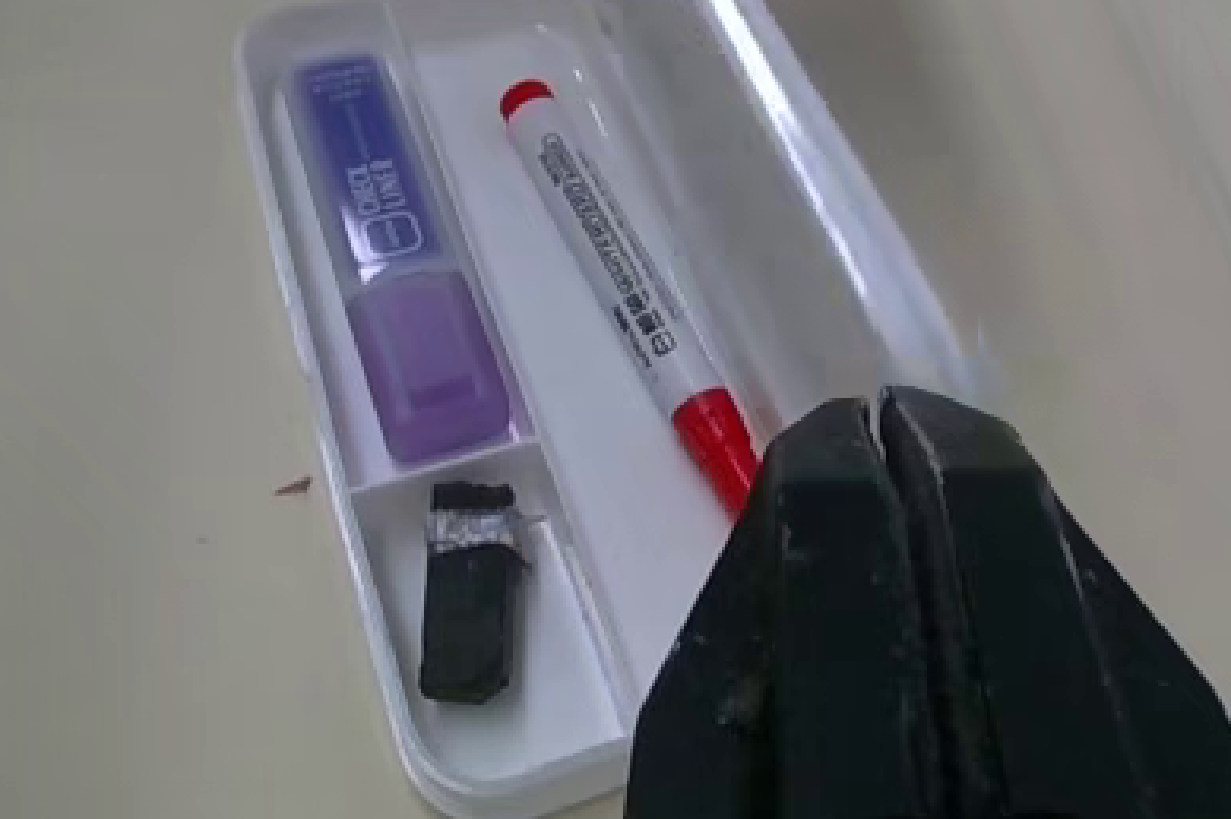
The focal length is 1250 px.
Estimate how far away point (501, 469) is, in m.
0.254
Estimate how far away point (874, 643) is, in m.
0.067
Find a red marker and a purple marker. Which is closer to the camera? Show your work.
Red marker: pixel (602, 241), depth ≈ 29.1 cm
Purple marker: pixel (419, 336), depth ≈ 26.3 cm
Comparison: 26.3 < 29.1
Answer: purple marker
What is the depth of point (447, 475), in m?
0.249
